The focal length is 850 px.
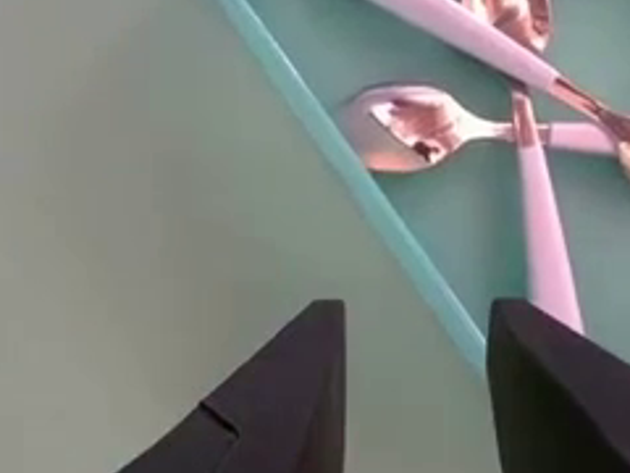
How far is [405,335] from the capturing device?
0.267m

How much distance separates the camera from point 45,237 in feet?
0.888

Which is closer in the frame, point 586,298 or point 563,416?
point 563,416

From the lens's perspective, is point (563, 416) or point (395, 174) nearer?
point (563, 416)

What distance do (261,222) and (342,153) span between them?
38 millimetres

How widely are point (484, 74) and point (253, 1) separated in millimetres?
79

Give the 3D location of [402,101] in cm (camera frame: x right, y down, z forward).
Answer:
(2.7, -4.2, 26.6)

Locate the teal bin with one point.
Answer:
(305,74)

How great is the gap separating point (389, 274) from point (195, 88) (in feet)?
0.283

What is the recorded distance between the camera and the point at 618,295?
0.269m

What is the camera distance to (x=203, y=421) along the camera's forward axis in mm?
74

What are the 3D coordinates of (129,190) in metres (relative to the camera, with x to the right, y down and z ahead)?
(-0.058, -0.015, 0.273)

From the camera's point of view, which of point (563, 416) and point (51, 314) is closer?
point (563, 416)

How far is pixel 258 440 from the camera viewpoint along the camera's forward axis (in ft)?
0.230

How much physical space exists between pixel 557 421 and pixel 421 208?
19.1 centimetres

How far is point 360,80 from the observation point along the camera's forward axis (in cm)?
27.8

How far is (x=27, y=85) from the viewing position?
0.912 ft

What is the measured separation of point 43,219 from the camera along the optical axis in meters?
0.272
